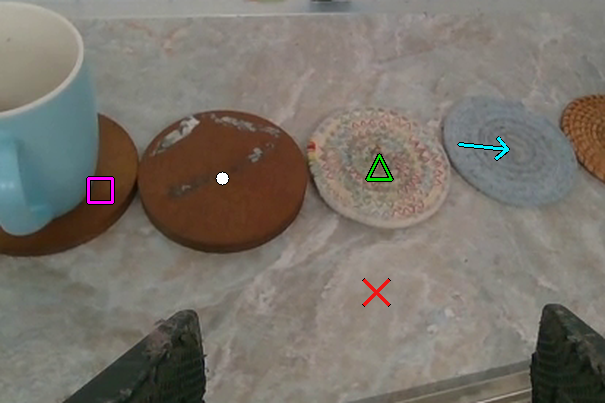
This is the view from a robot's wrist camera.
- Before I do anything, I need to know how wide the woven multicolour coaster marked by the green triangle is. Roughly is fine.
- 10cm
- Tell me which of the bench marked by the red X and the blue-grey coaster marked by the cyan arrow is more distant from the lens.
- the blue-grey coaster
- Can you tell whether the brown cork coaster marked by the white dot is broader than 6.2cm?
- yep
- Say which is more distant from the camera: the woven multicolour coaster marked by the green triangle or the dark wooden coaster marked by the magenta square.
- the woven multicolour coaster
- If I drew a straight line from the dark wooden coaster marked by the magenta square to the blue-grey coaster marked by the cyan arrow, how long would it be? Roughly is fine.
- 29cm
